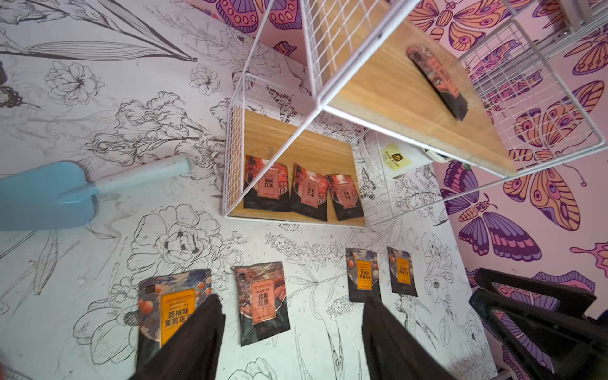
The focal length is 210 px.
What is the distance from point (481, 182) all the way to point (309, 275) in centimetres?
64.0

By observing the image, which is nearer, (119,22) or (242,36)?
(119,22)

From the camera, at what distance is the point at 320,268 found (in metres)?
0.368

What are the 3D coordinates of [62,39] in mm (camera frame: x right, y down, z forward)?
(-314, -187, 289)

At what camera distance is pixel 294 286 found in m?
0.333

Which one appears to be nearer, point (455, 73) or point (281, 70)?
point (455, 73)

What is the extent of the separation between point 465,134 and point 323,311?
0.979ft

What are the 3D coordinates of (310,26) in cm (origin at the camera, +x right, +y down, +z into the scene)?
(1.2, -10.9, 15.6)

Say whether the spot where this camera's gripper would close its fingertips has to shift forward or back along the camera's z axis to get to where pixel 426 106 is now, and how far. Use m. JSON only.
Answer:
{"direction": "forward", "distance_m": 0.088}

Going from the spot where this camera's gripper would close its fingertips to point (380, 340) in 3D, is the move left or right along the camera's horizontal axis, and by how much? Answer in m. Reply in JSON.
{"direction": "right", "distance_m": 0.032}

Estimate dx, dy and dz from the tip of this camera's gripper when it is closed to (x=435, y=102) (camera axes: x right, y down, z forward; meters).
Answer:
(0.132, -0.123, 0.102)

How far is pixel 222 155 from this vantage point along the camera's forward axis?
35.0 cm

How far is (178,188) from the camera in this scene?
0.299 meters

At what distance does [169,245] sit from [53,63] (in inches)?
10.54

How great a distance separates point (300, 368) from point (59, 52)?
51.6 cm

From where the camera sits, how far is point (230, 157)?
1.109ft

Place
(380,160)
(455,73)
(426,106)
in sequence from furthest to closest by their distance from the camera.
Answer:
1. (380,160)
2. (455,73)
3. (426,106)

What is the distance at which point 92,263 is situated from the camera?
0.229 meters

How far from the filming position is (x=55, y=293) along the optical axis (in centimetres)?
20.9

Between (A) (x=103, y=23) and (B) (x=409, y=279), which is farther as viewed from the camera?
(B) (x=409, y=279)

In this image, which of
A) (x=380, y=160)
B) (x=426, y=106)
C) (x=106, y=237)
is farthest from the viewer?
(x=380, y=160)

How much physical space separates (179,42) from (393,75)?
387 millimetres

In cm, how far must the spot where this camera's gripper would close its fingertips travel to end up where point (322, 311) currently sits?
28.7

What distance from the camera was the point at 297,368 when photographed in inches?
11.62

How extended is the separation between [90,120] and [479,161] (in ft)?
1.508

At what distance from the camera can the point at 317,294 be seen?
0.348 m

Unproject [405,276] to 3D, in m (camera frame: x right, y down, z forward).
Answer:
(0.245, 0.184, 0.465)
